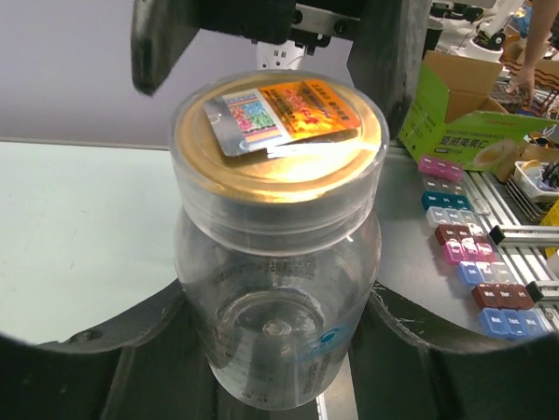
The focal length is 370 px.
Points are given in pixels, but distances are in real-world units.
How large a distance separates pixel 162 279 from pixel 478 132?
25.95 inches

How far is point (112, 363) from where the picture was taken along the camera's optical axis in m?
0.060

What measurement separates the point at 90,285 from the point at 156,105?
37.5 centimetres

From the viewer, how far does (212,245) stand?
78 millimetres

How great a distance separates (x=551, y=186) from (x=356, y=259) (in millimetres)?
2479

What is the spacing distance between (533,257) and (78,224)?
799 millimetres

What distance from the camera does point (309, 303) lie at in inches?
3.34

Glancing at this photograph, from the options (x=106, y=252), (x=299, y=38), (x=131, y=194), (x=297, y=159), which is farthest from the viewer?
(x=131, y=194)

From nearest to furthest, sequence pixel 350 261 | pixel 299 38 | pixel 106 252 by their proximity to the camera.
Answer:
pixel 350 261, pixel 299 38, pixel 106 252

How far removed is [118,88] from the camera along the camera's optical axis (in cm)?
67.9

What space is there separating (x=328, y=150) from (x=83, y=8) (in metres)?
0.680

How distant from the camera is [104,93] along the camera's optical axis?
68.2 centimetres

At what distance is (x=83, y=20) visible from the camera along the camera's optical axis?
592mm

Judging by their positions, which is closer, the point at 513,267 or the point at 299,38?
the point at 299,38

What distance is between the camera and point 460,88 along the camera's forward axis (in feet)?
2.762

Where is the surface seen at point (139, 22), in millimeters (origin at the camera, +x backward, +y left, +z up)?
(-93, 36, 48)

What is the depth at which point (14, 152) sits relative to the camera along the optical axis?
651 millimetres

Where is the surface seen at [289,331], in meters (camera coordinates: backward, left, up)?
(-0.089, -0.003, -0.030)

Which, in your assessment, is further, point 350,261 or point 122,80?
point 122,80

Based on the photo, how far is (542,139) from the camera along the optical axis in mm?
2257

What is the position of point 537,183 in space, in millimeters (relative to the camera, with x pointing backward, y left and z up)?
(-2055, -1476, 152)

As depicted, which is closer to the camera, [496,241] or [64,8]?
[64,8]
